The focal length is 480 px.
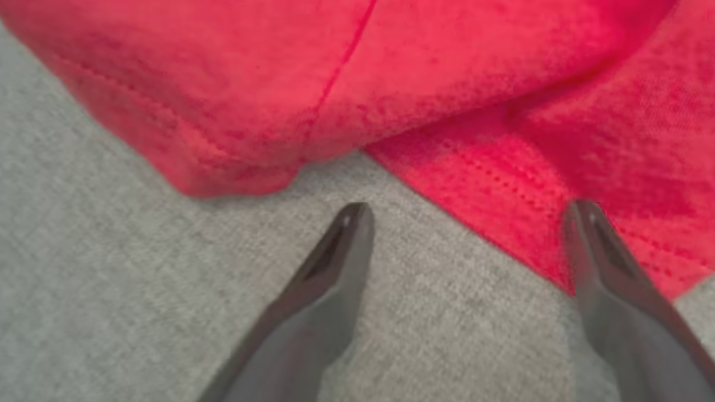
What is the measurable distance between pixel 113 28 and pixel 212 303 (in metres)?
0.055

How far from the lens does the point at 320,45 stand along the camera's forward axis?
89 millimetres

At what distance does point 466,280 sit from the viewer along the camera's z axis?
0.315 ft

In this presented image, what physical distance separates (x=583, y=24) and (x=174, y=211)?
94 mm

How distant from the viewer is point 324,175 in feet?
0.358

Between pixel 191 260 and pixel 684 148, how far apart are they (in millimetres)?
100

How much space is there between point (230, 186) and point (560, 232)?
0.222 ft

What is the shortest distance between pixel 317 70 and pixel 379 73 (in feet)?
0.036

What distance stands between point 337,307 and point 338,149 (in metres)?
0.030

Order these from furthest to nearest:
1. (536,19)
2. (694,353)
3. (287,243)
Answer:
(287,243)
(536,19)
(694,353)

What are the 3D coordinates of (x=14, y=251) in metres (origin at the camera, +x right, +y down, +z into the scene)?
(-0.075, 0.011, 0.121)

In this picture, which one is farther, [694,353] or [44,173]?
[44,173]

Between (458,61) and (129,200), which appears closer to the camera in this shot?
(458,61)

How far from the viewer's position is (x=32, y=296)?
0.382 feet

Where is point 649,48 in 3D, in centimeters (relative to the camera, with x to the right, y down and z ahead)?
(5.1, -2.7, 7.7)

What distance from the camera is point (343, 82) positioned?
0.285 feet

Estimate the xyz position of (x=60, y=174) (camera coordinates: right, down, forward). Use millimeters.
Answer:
(-67, -6, 123)

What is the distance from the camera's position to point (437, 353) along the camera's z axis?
9.3 cm

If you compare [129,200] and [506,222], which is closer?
[506,222]

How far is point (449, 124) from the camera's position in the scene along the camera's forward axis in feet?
0.337

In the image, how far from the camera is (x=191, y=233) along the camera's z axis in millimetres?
112

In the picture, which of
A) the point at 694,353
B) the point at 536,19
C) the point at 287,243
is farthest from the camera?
the point at 287,243

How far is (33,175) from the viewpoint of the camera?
0.409 feet
